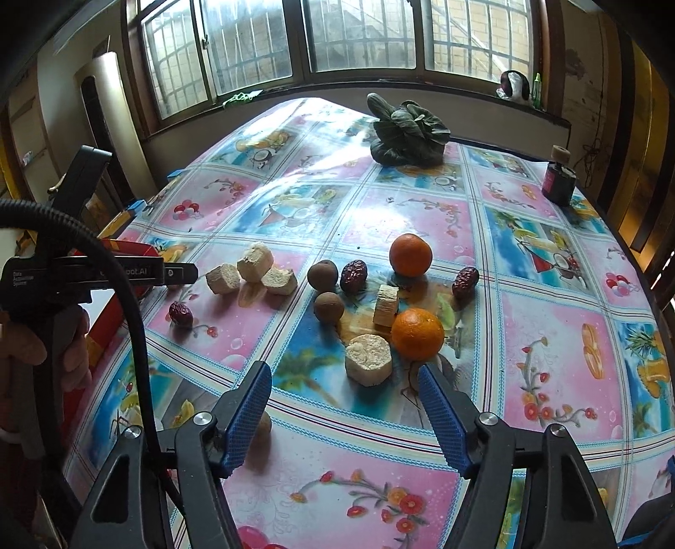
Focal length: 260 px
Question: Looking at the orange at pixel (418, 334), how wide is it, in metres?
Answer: 0.033 metres

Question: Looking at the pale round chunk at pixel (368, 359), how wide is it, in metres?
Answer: 0.028 metres

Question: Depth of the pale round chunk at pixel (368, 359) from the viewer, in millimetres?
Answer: 149 millimetres

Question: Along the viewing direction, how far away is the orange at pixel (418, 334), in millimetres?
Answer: 146 millimetres

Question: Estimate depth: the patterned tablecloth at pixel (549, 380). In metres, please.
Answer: 0.135 metres

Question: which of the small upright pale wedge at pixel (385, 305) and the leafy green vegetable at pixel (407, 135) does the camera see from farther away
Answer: the leafy green vegetable

